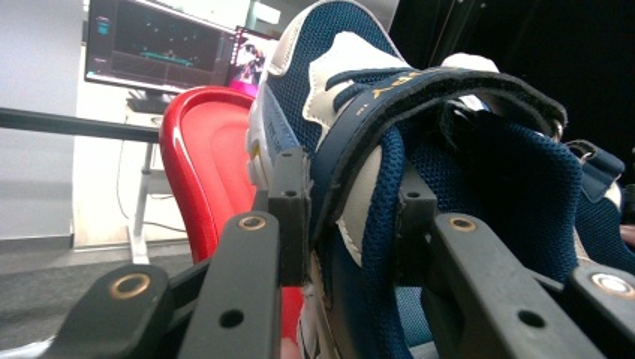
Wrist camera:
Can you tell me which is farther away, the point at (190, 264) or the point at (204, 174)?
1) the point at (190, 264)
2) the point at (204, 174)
1

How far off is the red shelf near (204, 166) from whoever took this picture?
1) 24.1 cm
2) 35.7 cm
1

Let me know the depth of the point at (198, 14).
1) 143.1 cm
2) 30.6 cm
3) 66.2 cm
1

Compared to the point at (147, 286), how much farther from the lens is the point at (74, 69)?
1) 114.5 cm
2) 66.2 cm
1

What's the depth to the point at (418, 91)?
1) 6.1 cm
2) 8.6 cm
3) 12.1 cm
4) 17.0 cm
2

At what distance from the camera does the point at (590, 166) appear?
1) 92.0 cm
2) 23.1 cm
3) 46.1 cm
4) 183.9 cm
2

